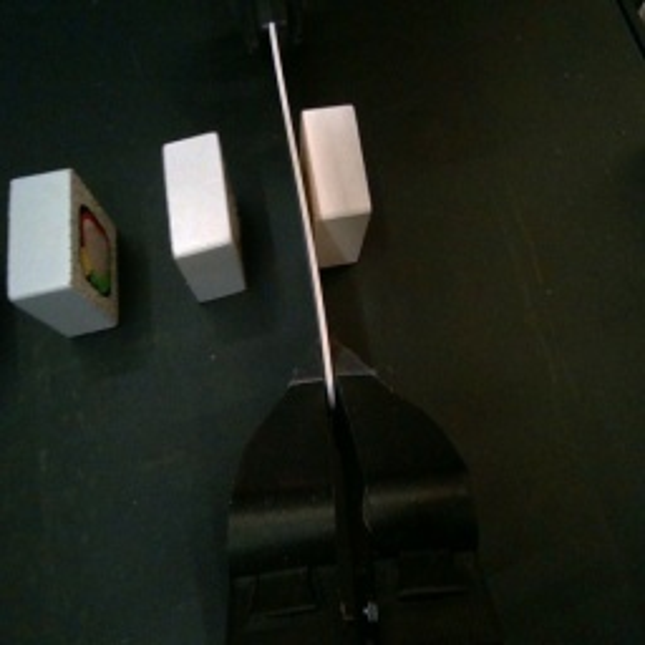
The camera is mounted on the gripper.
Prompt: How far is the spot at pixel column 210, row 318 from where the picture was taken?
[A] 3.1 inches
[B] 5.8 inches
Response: B

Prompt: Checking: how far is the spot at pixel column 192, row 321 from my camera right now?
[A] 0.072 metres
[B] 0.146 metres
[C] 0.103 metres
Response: B

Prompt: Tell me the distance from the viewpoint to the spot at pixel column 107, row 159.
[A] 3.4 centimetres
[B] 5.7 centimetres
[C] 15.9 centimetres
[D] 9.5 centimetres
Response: C

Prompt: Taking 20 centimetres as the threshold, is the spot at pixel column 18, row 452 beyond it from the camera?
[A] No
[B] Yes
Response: A

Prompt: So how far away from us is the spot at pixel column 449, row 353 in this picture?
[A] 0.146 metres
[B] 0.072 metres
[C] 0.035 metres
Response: A

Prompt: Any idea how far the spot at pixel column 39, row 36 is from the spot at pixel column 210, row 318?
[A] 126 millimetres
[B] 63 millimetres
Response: A

